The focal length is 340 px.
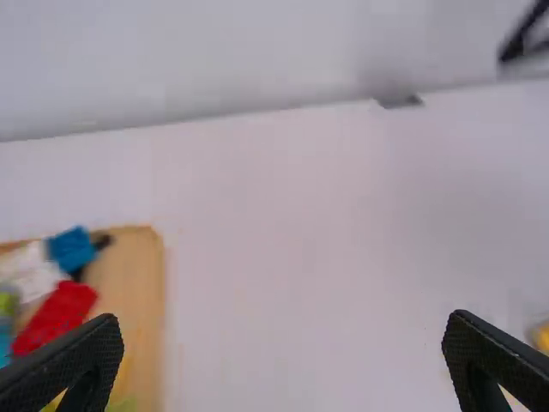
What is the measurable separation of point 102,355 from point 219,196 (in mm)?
309

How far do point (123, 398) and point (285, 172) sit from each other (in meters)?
0.277

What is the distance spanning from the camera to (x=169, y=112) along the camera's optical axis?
0.497m

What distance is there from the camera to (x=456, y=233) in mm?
352

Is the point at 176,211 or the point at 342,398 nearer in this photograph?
the point at 342,398

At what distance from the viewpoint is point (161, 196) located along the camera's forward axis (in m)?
0.389

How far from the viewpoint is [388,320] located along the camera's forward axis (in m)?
0.291

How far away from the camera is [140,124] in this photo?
502 mm

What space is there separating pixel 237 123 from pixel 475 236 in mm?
335

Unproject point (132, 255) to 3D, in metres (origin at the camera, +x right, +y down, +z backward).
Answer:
(-0.148, 0.046, -0.331)

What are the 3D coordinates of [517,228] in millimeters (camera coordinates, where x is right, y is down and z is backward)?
(252, 21, -354)

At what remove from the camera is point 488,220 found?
363mm

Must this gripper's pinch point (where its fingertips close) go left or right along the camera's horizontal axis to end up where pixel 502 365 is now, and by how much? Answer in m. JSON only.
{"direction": "right", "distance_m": 0.046}

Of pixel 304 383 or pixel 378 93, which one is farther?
pixel 378 93

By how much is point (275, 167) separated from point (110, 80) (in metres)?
0.257

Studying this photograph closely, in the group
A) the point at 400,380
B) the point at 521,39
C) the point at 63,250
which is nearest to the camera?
the point at 521,39

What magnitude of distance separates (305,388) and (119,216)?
0.860 ft

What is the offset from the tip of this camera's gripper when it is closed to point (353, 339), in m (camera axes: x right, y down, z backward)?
(0.060, 0.075, -0.186)

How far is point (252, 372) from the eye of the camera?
26.4 centimetres

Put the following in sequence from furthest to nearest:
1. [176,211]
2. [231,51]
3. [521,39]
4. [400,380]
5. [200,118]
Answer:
[200,118] → [231,51] → [176,211] → [400,380] → [521,39]

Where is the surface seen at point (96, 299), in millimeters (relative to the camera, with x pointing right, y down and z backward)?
(-166, 80, -297)

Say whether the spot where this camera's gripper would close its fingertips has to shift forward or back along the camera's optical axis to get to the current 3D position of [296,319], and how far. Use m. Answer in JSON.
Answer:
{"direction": "forward", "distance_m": 0.198}

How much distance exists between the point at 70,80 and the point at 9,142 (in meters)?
0.126

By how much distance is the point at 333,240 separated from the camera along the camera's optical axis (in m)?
0.347

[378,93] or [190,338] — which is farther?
[378,93]

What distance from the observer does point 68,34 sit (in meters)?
0.401

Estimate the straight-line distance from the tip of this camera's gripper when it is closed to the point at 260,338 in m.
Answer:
0.202
